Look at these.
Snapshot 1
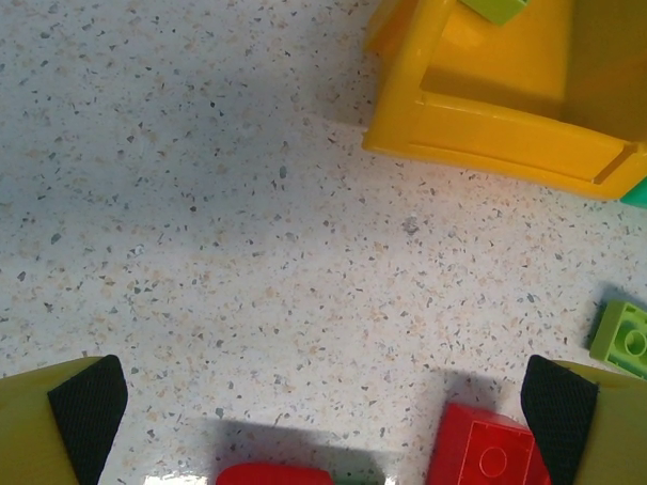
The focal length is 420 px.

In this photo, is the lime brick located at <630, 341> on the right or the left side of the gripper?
right

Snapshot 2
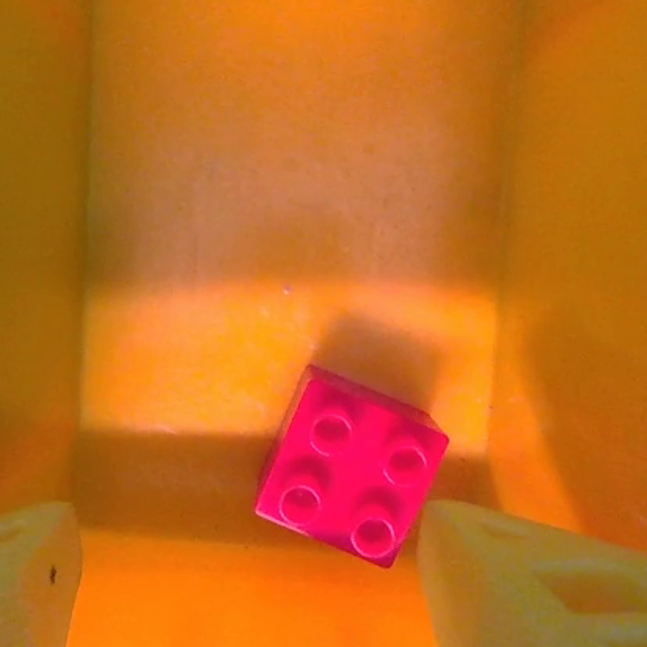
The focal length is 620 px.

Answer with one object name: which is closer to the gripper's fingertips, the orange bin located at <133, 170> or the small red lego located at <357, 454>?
the small red lego

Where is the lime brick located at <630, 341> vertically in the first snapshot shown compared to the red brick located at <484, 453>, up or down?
up

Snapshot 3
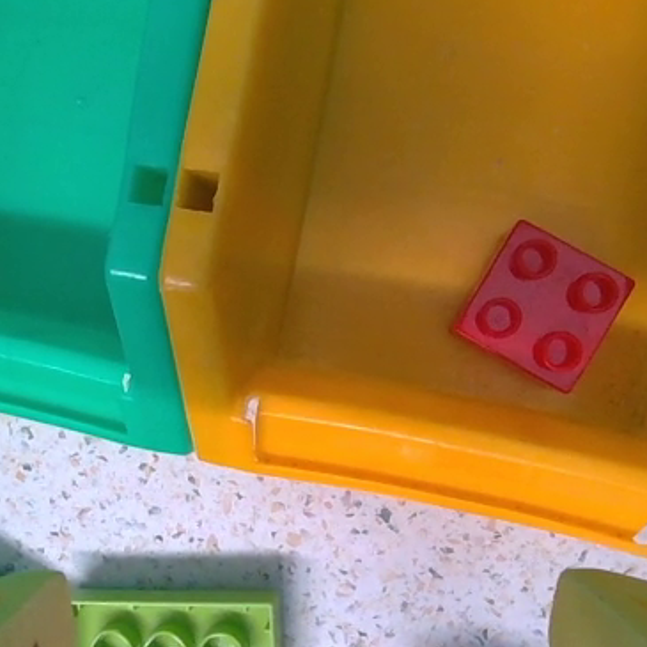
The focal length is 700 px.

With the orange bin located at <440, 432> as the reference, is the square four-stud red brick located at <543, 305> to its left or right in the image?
right

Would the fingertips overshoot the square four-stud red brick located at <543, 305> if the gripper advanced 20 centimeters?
yes

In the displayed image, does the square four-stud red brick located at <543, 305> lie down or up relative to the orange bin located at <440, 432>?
up

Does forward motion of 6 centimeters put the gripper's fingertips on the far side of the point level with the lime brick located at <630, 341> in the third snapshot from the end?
no

